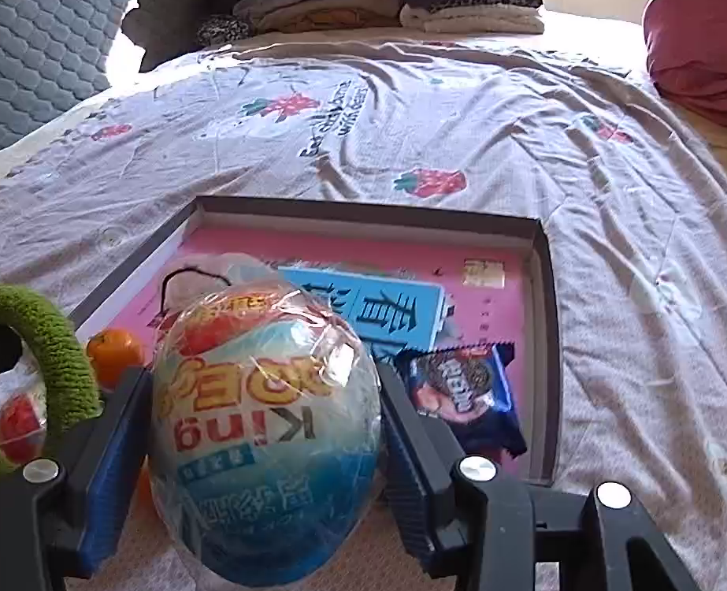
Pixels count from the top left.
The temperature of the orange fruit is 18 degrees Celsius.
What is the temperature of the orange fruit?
18 degrees Celsius.
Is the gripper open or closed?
Open, around an object.
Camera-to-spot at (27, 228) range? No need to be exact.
43 centimetres
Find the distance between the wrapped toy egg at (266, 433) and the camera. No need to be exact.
8 centimetres
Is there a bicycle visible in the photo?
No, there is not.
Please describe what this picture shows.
A dark robotic gripper is positioned around a shiny wrapped, egg-shaped item above a shallow box of assorted objects, which rests on a bed with a strawberry-patterned cover.
